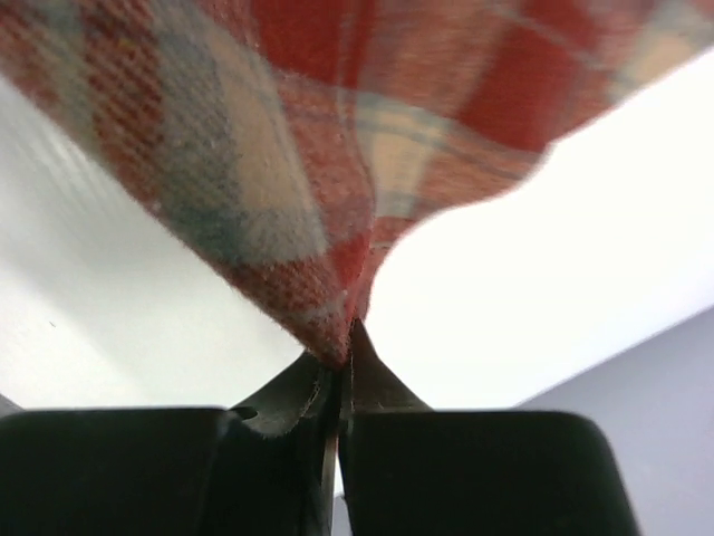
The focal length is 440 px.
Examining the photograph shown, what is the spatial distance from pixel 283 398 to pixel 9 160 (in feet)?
0.341

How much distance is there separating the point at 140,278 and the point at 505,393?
32.4 cm

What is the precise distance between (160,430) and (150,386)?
19.1cm

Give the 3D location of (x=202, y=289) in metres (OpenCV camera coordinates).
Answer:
(-0.062, 0.007, 0.175)

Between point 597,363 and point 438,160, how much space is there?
35.3 cm

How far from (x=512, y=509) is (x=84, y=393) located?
207mm

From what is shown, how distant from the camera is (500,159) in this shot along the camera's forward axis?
0.185 m

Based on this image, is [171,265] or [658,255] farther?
[658,255]

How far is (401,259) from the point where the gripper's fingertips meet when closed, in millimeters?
72

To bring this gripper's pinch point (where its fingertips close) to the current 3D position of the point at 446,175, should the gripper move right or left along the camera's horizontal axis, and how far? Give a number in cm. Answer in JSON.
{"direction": "right", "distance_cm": 4.1}

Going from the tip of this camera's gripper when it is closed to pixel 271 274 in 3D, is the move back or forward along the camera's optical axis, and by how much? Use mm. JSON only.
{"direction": "back", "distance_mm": 41}

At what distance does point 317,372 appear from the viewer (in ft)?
0.315

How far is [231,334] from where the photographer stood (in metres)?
0.199

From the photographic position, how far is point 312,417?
0.227 feet

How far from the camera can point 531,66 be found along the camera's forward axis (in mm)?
160

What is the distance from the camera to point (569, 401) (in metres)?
0.438

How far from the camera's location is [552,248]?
258 millimetres

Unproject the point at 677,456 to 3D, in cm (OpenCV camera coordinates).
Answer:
(28.8, 16.7, 39.4)

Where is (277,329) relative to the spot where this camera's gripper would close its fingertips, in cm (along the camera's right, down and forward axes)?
(-3.4, 0.9, 6.1)

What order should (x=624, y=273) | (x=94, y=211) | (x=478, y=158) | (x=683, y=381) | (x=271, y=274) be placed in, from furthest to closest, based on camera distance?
(x=683, y=381) > (x=624, y=273) > (x=478, y=158) > (x=94, y=211) > (x=271, y=274)

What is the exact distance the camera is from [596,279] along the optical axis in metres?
0.306

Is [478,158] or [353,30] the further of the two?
[478,158]

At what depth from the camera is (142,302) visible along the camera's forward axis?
167 millimetres

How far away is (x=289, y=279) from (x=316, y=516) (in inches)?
2.19

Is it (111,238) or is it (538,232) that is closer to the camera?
(111,238)

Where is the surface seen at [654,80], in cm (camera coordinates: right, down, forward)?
(13.3, -8.5, 19.6)

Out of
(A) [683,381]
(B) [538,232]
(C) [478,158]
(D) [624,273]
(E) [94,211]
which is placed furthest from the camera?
(A) [683,381]
